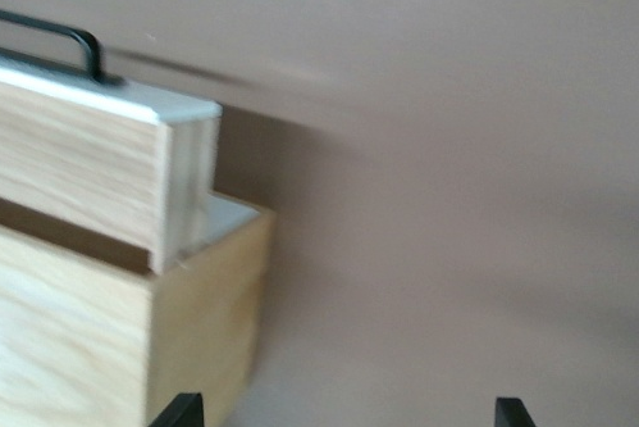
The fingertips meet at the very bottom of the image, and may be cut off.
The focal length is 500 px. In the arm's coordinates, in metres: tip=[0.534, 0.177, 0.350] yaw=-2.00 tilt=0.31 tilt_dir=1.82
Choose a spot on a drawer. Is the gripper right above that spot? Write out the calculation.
Drawer: at (63, 167)
Going straight down, the gripper lands at: (459, 180)
Error right in the picture ≈ -0.338 m
Error up in the picture ≈ 0.026 m
Picture right, in the arm's axes = (cos(yaw), sin(yaw)) = (cos(-2.00), sin(-2.00)) = (-0.416, -0.909)
Picture up, in the arm's axes = (-sin(yaw), cos(yaw)) = (0.909, -0.416)
Move = error right × picture right + error up × picture up = -0.338 × (-0.416, -0.909) + 0.026 × (0.909, -0.416) = (0.164, 0.296) m
Goal = tip + move = (0.534, 0.177) + (0.164, 0.296) = (0.698, 0.473) m
Length of the move = √(0.164² + 0.296²) = 0.338 m
Lined up (within 0.02 m)? 0.338 ≥ 0.02, so no
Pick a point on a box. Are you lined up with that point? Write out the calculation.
Box: at (90, 341)
Going straight down, the gripper lands at: (459, 180)
Error right in the picture ≈ -0.261 m
Error up in the picture ≈ -0.094 m
Picture right, in the arm's axes = (cos(yaw), sin(yaw)) = (cos(-2.00), sin(-2.00)) = (-0.416, -0.909)
Picture up, in the arm's axes = (-sin(yaw), cos(yaw)) = (0.909, -0.416)
Move = error right × picture right + error up × picture up = -0.261 × (-0.416, -0.909) + (-0.094) × (0.909, -0.416) = (0.023, 0.276) m
Goal = tip + move = (0.534, 0.177) + (0.023, 0.276) = (0.557, 0.453) m
Length of the move = √(0.023² + 0.276²) = 0.277 m
Lined up (within 0.02 m)? 0.277 ≥ 0.02, so no
